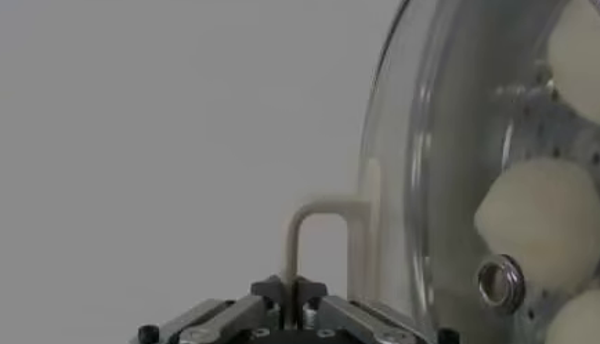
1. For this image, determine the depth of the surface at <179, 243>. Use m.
0.477
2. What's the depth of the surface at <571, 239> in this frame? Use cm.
26.5
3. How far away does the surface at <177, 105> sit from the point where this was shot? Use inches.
19.3
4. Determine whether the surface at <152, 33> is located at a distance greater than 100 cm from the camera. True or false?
false
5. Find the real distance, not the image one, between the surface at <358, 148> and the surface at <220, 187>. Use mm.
156
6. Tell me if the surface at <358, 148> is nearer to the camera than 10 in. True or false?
false
